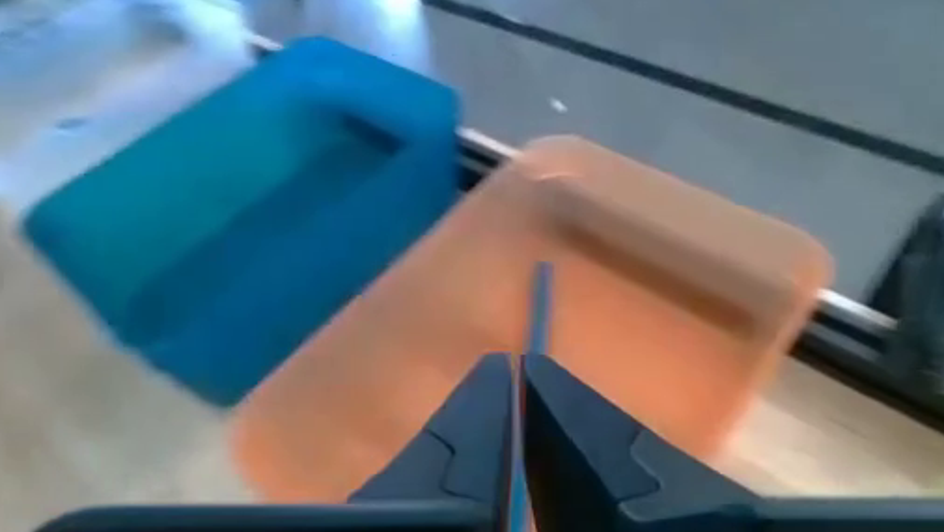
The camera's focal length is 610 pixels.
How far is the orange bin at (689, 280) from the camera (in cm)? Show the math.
True size: about 21.4 cm
Edge pixels: (316, 335), (829, 274)
Apparent size = sqrt((829 - 316)^2 + (335 - 274)^2) = 517 px
Depth = focal length * true size / apparent size = 610 * 21.4 / 517 = 25.2 cm
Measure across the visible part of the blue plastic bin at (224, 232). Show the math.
True size: about 19.4 cm
Edge pixels: (110, 327), (398, 67)
Apparent size = sqrt((398 - 110)^2 + (327 - 67)^2) = 388 px
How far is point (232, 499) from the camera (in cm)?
24.8
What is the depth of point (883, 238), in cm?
117.1
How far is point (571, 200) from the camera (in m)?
0.277
